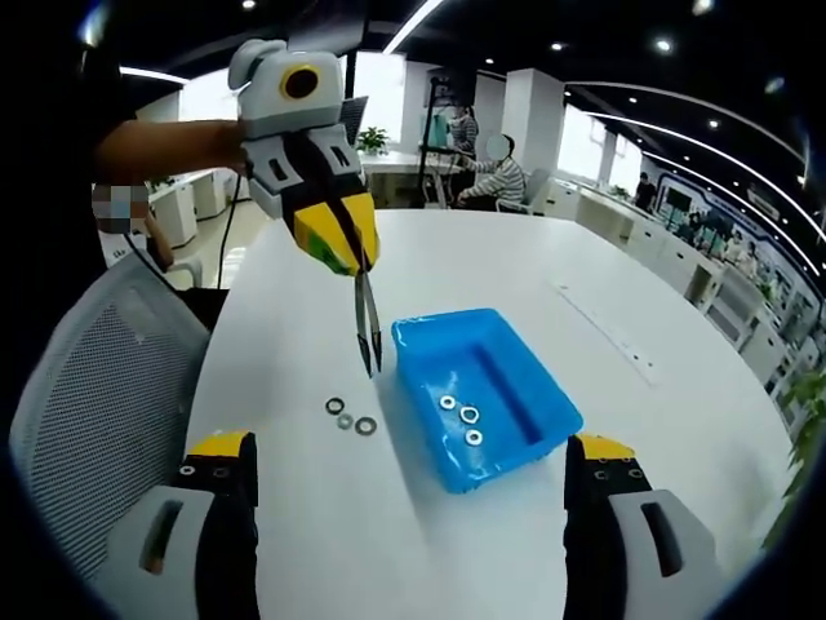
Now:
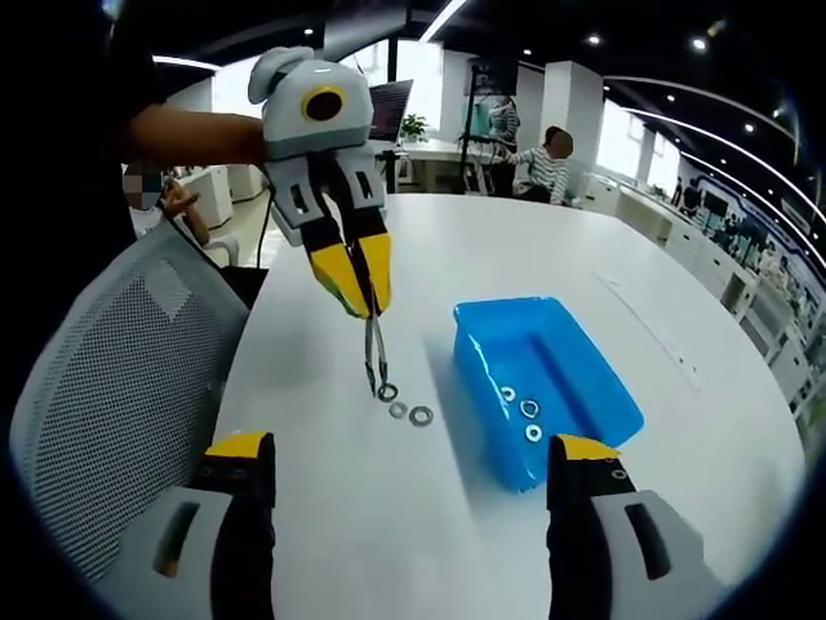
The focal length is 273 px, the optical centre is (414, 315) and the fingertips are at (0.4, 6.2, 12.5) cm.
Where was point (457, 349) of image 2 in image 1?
[399, 363]
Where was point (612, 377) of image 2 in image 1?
[550, 382]
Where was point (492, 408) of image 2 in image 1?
[431, 416]
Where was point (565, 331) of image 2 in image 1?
[505, 340]
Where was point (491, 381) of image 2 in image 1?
[430, 392]
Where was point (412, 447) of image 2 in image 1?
[357, 455]
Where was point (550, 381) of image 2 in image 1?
[493, 388]
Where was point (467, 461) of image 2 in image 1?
[410, 466]
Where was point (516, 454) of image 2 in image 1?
[456, 457]
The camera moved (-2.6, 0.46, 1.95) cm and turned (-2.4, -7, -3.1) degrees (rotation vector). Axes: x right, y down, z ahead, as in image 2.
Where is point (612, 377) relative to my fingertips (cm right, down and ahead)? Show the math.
In image 1: (550, 382)
Lens distortion: too large to triangulate
Estimated depth ≈ 18.5 cm
Right of the camera ≈ 16.9 cm
Down from the camera ≈ 5.3 cm
Offset = (right, down, depth) − fingertips = (16.9, 5.3, 18.5) − (0.4, 6.2, 12.5) = (16.5, -0.9, 6.0) cm
Between the fingers? no
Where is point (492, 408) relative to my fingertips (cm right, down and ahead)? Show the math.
In image 1: (431, 416)
Lens distortion: too large to triangulate
Estimated depth ≈ 18.4 cm
Right of the camera ≈ 5.6 cm
Down from the camera ≈ 6.8 cm
Offset = (right, down, depth) − fingertips = (5.6, 6.8, 18.4) − (0.4, 6.2, 12.5) = (5.2, 0.6, 5.9) cm
Between the fingers? no
